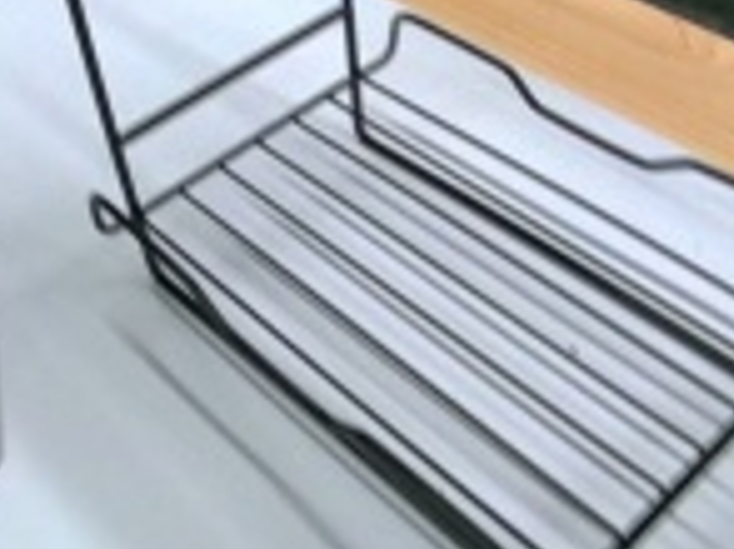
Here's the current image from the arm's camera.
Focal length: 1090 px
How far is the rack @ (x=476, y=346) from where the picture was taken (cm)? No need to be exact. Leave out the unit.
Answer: 37
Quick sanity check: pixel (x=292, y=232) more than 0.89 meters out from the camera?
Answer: No
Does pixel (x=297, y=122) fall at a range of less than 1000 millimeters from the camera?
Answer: Yes
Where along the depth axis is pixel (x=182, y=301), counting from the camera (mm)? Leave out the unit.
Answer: 388
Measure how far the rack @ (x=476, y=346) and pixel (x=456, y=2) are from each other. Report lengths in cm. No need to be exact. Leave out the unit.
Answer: 23
